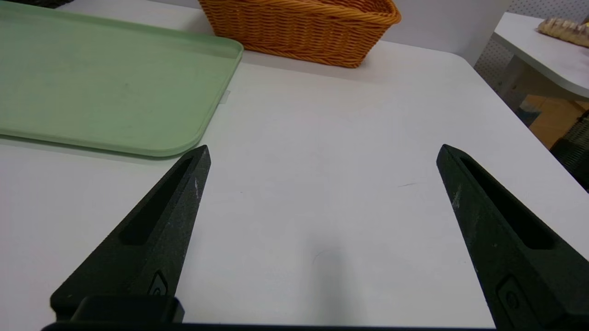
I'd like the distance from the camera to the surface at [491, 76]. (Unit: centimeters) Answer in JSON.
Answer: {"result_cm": 108.7}
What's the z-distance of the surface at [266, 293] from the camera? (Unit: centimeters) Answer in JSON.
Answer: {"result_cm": 18.2}
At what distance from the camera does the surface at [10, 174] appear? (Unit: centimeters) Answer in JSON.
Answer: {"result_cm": 21.8}
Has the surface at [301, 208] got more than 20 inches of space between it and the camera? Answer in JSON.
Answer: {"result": false}
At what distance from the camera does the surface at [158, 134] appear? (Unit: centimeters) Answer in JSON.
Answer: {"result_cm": 27.2}
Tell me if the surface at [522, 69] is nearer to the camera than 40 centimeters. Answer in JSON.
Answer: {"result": false}
